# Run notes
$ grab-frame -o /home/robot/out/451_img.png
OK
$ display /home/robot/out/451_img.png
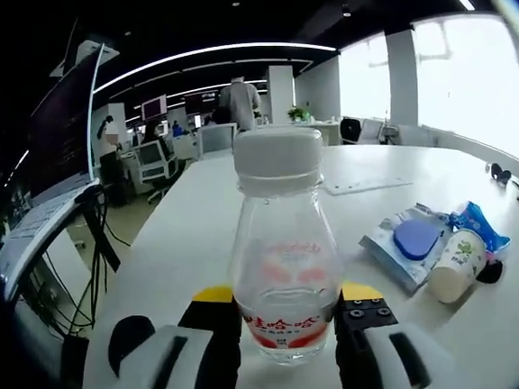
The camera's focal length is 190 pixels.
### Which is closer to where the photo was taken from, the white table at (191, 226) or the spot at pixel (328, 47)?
the white table at (191, 226)

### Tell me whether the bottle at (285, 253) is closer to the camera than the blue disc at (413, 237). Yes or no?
yes

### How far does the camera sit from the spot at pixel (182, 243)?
approximately 308 millimeters

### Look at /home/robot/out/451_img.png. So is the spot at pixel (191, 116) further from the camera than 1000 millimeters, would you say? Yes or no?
yes

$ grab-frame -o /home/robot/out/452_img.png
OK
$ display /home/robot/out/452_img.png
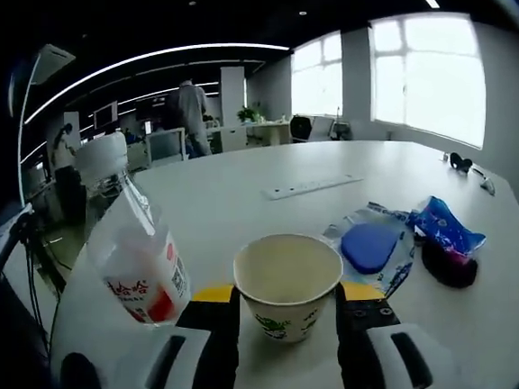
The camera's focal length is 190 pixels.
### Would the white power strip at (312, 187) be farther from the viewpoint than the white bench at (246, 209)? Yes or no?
yes

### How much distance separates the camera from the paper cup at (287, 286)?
approximately 135 millimeters

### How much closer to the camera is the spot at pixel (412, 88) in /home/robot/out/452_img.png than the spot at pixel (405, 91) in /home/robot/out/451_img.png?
401 millimeters

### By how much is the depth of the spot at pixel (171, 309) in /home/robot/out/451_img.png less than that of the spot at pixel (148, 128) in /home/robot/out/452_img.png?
2397 millimeters

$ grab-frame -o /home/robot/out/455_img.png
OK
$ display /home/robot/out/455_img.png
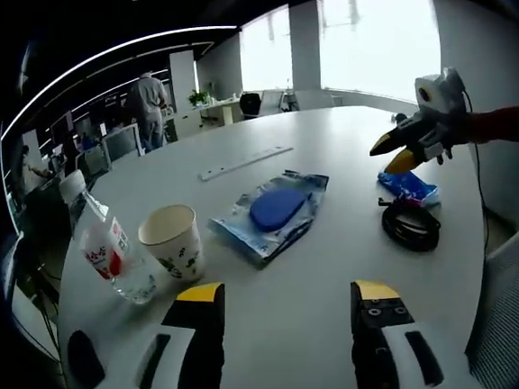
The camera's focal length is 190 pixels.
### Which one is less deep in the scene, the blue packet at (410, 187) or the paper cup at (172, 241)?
the paper cup

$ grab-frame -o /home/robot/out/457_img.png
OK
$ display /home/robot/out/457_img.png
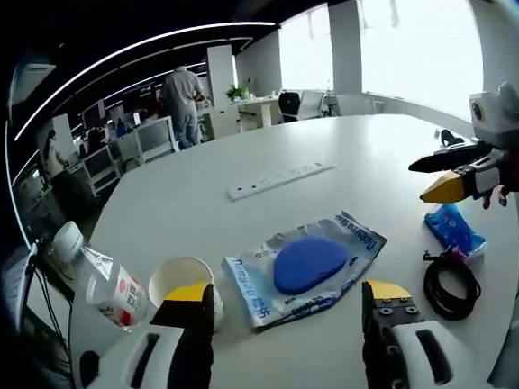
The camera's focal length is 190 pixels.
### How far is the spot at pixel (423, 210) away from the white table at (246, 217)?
approximately 375 millimeters

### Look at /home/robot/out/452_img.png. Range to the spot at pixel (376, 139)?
approximately 1393 millimeters

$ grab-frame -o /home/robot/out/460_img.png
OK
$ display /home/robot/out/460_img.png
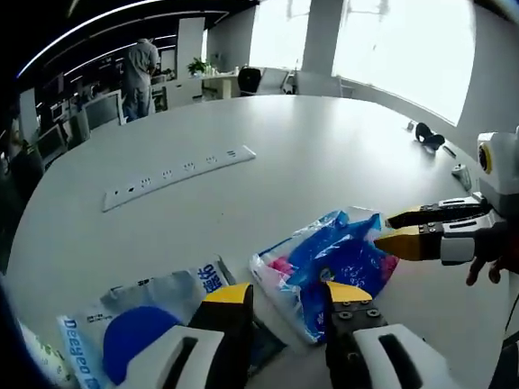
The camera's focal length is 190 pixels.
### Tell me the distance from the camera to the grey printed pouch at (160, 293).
approximately 139 millimeters

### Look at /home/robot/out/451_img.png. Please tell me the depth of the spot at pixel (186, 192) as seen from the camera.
approximately 542 millimeters

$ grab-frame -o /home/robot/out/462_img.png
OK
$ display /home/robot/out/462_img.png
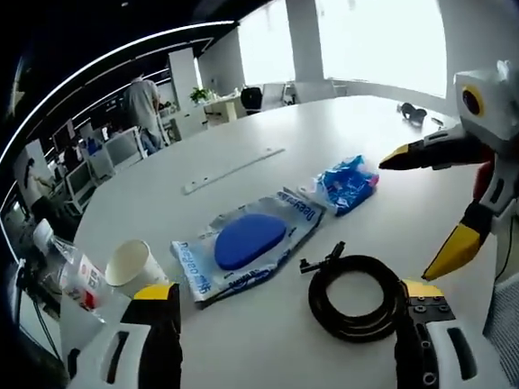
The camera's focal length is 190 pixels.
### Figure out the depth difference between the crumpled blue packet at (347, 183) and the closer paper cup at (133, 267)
approximately 124 millimeters

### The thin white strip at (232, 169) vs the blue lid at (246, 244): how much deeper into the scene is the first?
approximately 225 millimeters

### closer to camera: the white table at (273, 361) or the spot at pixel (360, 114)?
the white table at (273, 361)

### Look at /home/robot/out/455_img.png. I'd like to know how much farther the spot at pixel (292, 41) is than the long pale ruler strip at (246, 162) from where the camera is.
approximately 1928 millimeters

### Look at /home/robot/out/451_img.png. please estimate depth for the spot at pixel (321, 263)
approximately 67 millimeters

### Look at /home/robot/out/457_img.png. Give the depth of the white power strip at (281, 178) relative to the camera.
approximately 472 millimeters

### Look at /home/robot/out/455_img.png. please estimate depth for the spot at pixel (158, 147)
approximately 2258 millimeters

